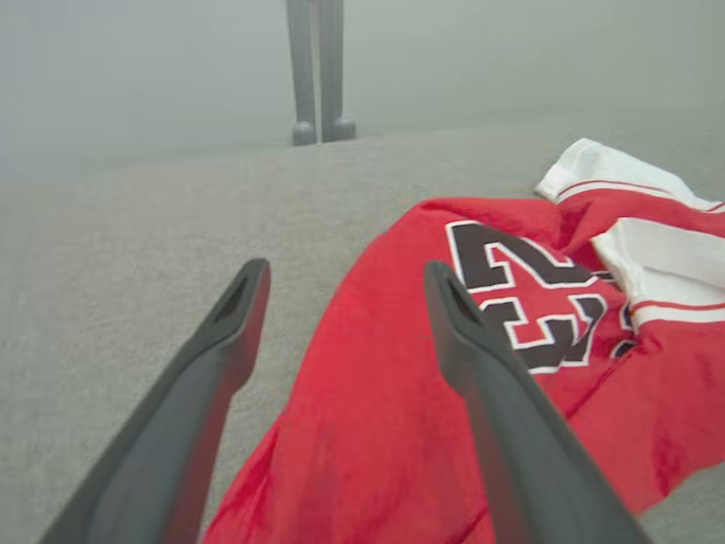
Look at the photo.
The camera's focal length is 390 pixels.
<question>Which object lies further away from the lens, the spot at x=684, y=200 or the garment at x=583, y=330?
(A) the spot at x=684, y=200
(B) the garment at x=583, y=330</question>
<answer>(A)</answer>
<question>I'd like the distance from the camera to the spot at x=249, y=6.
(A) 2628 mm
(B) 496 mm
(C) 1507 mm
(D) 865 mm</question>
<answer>(B)</answer>
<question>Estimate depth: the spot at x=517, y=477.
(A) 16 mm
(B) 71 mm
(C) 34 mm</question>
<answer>(B)</answer>
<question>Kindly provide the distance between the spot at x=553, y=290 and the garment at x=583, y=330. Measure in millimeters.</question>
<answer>24 mm.</answer>
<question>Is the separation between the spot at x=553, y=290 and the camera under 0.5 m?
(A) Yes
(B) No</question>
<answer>(A)</answer>
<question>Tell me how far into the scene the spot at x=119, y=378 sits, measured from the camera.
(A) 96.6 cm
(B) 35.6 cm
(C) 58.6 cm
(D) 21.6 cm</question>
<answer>(D)</answer>
